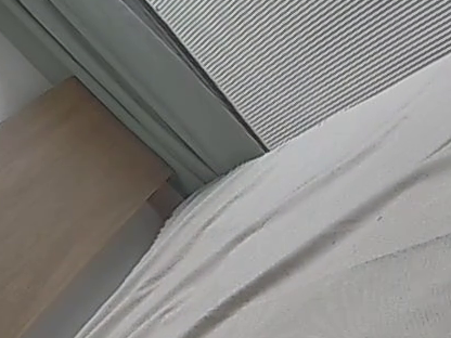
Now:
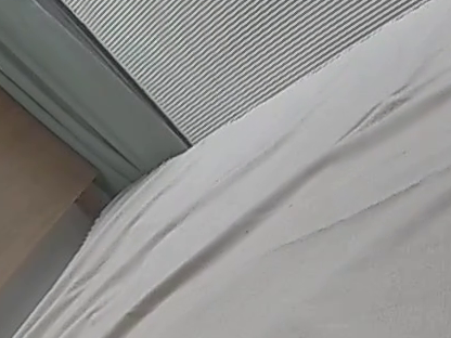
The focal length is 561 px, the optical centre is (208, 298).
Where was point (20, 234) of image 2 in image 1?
[91, 229]
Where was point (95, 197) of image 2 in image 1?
[169, 195]
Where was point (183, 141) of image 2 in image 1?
[260, 144]
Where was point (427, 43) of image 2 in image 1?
out of view
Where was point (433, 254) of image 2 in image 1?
out of view
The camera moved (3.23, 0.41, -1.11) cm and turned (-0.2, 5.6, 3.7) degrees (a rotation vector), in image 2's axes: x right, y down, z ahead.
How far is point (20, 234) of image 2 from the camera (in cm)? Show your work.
Same point in image 1: (91, 229)
Lens distortion: too large to triangulate
Depth ≈ 132.5 cm
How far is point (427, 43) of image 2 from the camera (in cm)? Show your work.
Same point in image 1: out of view, so can't triangulate
Depth ≈ 74.1 cm
